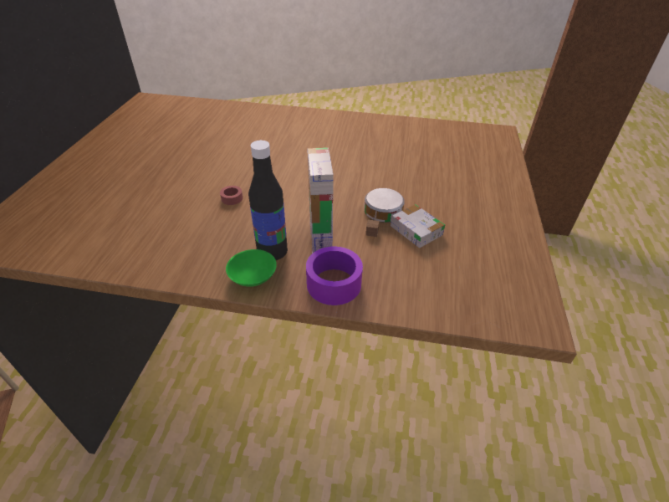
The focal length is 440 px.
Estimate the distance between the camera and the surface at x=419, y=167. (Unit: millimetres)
1091 millimeters
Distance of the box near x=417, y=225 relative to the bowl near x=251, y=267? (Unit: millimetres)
338 millimeters
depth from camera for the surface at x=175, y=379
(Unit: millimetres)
1621 millimeters
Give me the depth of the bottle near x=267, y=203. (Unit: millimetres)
748 millimeters
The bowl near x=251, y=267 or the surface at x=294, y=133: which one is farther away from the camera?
the surface at x=294, y=133
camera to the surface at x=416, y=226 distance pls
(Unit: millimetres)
877 millimeters
